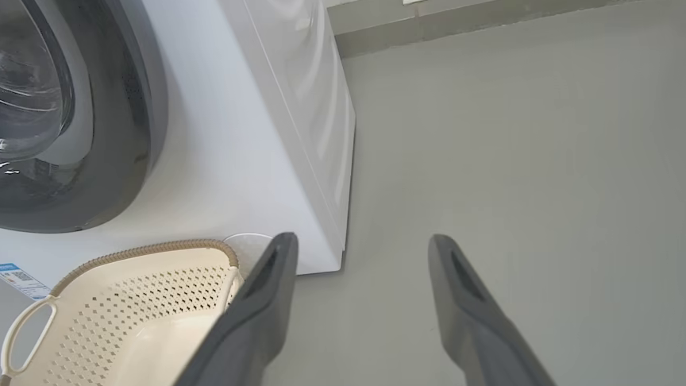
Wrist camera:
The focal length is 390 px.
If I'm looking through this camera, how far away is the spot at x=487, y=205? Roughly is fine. roughly 0.57 metres
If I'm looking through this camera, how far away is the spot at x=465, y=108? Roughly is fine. roughly 0.77 metres
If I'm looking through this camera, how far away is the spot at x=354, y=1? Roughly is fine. roughly 1.08 metres
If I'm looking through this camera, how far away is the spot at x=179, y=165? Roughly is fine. roughly 0.43 metres
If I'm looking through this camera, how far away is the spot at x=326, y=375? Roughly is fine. roughly 0.46 metres
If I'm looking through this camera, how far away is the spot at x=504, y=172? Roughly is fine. roughly 0.61 metres
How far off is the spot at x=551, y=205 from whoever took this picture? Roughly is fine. roughly 0.54 metres
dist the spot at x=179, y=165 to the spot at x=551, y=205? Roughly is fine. roughly 0.49 metres
